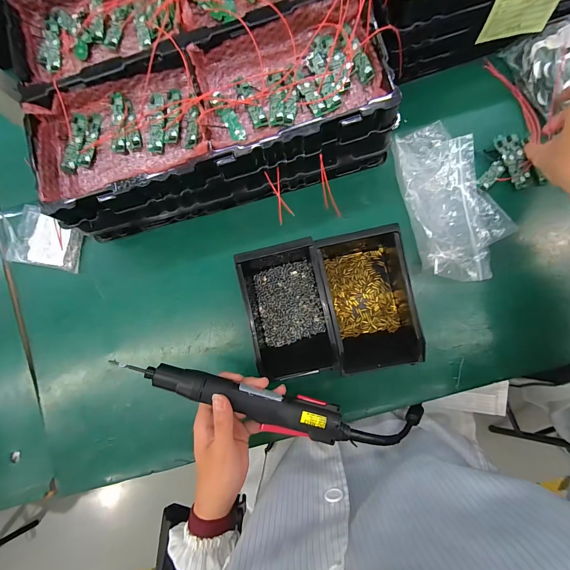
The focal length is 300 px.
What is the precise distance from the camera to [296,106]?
15.72 inches

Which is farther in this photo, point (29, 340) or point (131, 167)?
point (29, 340)

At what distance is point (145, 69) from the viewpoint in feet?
1.34

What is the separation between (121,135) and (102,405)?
40.9cm

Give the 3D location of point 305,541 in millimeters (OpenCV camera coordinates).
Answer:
(19, 237, 275)

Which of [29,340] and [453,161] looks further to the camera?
[29,340]

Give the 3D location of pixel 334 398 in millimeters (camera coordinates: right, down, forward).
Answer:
(71, 162, 429)

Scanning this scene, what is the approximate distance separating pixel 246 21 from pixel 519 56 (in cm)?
39.7

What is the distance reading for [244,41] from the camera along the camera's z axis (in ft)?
1.33

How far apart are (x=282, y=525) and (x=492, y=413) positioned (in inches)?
16.39

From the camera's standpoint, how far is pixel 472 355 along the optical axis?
417 mm

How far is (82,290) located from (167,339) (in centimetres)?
17.0

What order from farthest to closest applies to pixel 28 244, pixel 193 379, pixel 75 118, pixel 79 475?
pixel 28 244 → pixel 79 475 → pixel 75 118 → pixel 193 379

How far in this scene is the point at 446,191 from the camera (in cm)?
44.5

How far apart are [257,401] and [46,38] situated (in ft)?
1.95

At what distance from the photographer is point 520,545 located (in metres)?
0.20

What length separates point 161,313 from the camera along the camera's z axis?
1.603ft

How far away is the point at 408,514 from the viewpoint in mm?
247

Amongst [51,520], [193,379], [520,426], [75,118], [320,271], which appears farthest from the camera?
[51,520]

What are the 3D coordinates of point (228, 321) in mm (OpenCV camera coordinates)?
(-90, 58, 472)

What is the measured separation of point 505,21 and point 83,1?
0.58 meters

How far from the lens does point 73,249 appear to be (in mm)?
507

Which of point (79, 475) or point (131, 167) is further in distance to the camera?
point (79, 475)
